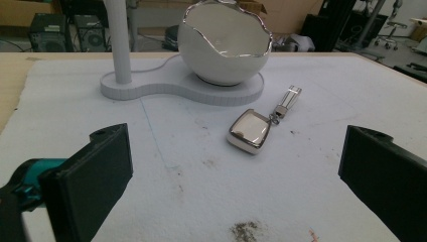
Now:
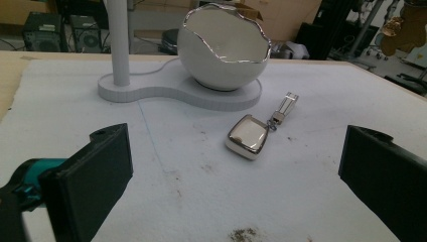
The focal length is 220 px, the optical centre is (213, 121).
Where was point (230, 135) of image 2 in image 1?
[231, 130]
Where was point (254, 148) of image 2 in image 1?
[256, 143]
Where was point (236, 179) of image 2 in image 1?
[237, 174]
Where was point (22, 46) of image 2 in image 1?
[29, 48]
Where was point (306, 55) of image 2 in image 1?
[312, 48]
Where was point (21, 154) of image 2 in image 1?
[26, 153]
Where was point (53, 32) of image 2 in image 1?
[58, 33]
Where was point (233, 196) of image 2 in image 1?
[234, 190]
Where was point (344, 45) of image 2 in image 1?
[351, 36]
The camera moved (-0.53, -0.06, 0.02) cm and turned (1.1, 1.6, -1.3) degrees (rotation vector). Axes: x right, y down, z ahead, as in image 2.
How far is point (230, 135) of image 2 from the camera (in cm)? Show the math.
Match in image 1: (231, 130)
Lens distortion: small
With the camera's turn undone = (231, 130) rotated by (-1.1, -1.6, 1.3) degrees = (225, 135)
Parallax in x = 225 - 230 = -5 px, too small to triangulate
Estimated depth ≈ 24.3 cm
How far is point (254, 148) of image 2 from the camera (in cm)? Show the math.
Match in image 1: (256, 143)
Lens distortion: small
With the camera's turn undone = (256, 143) rotated by (-1.1, -1.6, 1.3) degrees = (249, 148)
Parallax in x = 249 - 254 = -5 px, too small to triangulate
Estimated depth ≈ 23.2 cm
